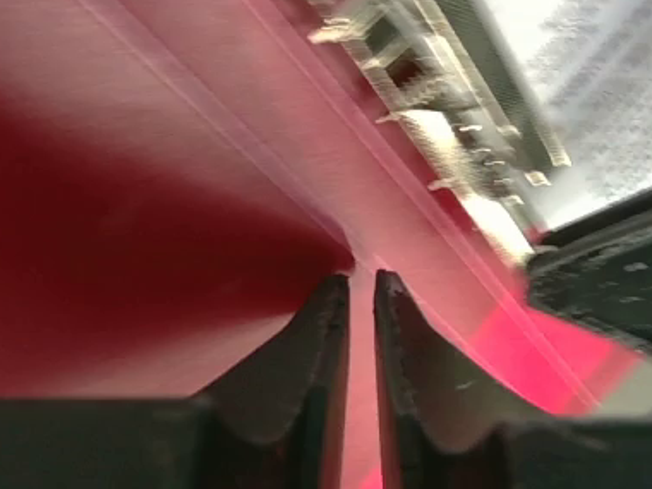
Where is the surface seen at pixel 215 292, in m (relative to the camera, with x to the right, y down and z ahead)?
(-0.021, 0.009, 0.129)

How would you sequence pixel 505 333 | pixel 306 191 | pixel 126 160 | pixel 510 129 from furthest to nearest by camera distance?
pixel 505 333 → pixel 510 129 → pixel 306 191 → pixel 126 160

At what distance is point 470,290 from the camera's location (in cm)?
17.5

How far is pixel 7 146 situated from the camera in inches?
3.81

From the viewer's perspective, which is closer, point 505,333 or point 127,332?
point 127,332

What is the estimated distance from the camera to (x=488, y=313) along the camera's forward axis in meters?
0.184

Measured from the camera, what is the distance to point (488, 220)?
6.33 inches

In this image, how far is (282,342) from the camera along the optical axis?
0.103m

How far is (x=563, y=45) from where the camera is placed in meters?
0.148

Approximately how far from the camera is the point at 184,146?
111 millimetres

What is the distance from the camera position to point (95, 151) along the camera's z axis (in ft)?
0.340

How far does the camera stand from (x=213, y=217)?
0.121 meters

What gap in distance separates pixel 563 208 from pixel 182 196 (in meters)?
0.108

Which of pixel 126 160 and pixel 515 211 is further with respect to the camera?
pixel 515 211

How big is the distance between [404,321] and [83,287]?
0.054 metres

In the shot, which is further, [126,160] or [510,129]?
[510,129]

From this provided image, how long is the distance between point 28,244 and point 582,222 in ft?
0.392

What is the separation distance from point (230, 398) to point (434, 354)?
0.101 feet

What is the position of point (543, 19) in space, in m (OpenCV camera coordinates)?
(0.047, -0.049, 0.141)

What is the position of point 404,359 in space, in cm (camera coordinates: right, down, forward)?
(1.1, 1.6, 9.4)

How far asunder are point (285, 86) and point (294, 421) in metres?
0.066

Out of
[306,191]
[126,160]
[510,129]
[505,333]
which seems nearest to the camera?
[126,160]
